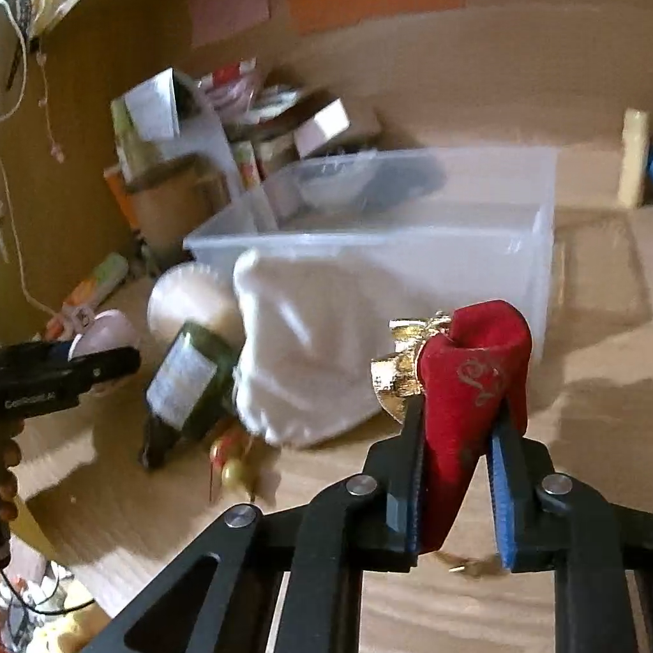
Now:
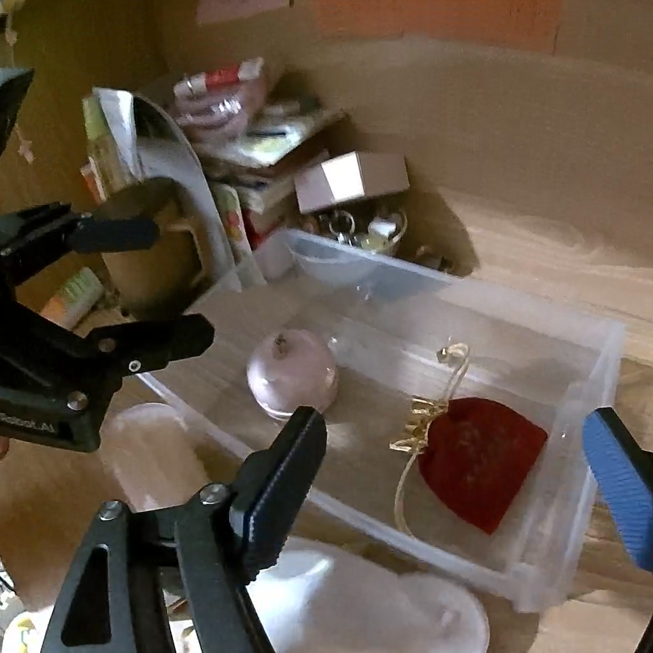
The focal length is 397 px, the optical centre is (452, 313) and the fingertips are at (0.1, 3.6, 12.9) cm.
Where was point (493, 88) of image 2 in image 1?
[430, 41]
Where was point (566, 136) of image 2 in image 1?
[488, 60]
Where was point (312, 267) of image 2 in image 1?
[315, 192]
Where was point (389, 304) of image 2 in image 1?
[381, 213]
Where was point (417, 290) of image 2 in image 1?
[401, 200]
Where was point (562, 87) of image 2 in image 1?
[476, 28]
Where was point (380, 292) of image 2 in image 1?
[373, 204]
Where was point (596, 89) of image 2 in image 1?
[500, 22]
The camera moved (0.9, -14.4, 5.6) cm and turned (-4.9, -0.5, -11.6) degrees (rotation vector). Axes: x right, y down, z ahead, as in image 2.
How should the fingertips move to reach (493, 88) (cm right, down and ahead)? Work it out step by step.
In image 1: (430, 41)
Lens distortion: too large to triangulate
Estimated depth ≈ 26.5 cm
Right of the camera ≈ 3.1 cm
Down from the camera ≈ -17.1 cm
Offset = (right, down, depth) − fingertips = (3.1, -17.1, 26.5) − (0.1, 3.6, 12.9) = (3.0, -20.7, 13.6) cm
Between the fingers? no
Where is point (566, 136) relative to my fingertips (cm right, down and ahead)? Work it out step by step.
In image 1: (488, 60)
Lens distortion: too large to triangulate
Estimated depth ≈ 26.9 cm
Right of the camera ≈ 8.6 cm
Down from the camera ≈ -13.4 cm
Offset = (right, down, depth) − fingertips = (8.6, -13.4, 26.9) − (0.1, 3.6, 12.9) = (8.5, -17.0, 14.0) cm
Between the fingers? no
